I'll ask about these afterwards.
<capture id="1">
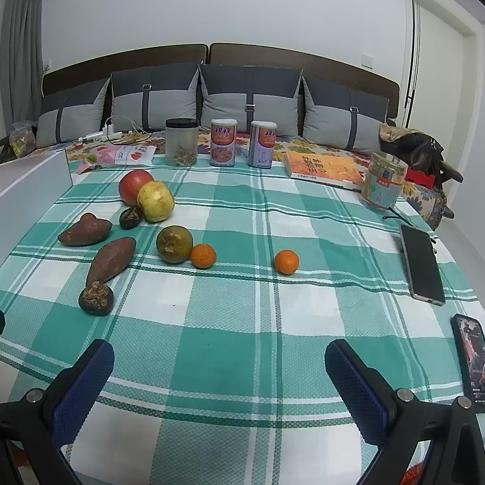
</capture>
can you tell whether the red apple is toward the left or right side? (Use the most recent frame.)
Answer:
left
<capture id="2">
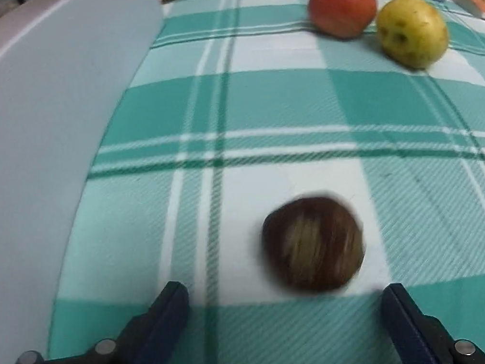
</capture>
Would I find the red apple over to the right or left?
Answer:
right
